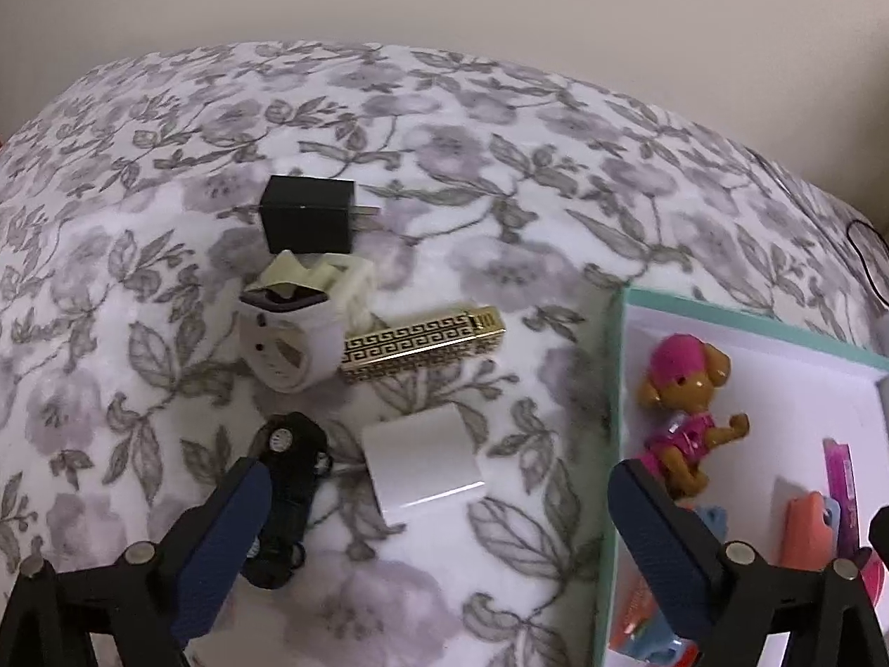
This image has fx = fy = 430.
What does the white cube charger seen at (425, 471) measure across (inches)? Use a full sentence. To fit around the white cube charger seen at (425, 471), the fingers should spread 1.7 in.
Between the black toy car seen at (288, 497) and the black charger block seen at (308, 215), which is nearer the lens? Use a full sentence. Looking at the black charger block seen at (308, 215) and the black toy car seen at (288, 497), the camera sits closer to the black toy car.
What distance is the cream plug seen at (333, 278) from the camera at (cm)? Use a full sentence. The cream plug seen at (333, 278) has a depth from the camera of 20.5 cm.
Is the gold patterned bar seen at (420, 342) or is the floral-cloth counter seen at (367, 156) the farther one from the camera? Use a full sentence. Out of the gold patterned bar seen at (420, 342) and the floral-cloth counter seen at (367, 156), the one further from the camera is the floral-cloth counter.
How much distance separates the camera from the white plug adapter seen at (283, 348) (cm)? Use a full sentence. The distance from the camera to the white plug adapter seen at (283, 348) is 17.8 cm.
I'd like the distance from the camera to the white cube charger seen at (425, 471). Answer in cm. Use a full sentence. The white cube charger seen at (425, 471) appears at a camera distance of 16.2 cm.
